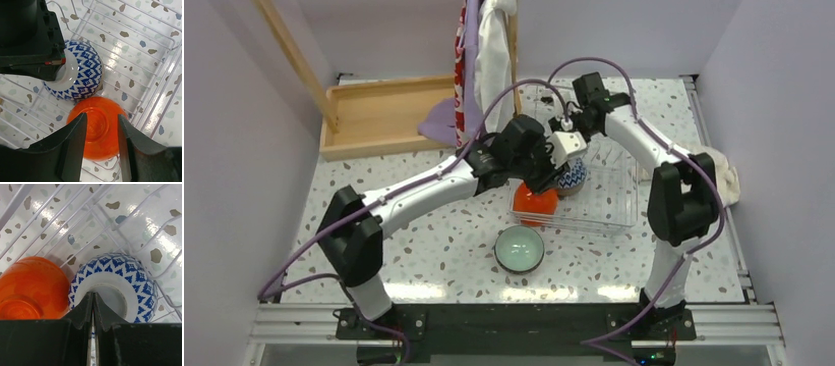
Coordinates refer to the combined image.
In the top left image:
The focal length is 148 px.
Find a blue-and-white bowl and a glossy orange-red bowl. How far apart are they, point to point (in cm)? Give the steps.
Blue-and-white bowl: at (81, 72), depth: about 23.0 cm
Glossy orange-red bowl: at (96, 129), depth: about 20.8 cm
Difference in the image plane: about 8.7 cm
Depth difference = 23.0 - 20.8 = 2.2 cm
Straight-line distance = sqrt(difference in the image plane^2 + depth difference^2) = sqrt(8.7^2 + 2.2^2) = 9.0 cm
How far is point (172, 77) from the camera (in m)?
0.312
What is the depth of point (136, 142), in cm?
7.9
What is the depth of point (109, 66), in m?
0.319
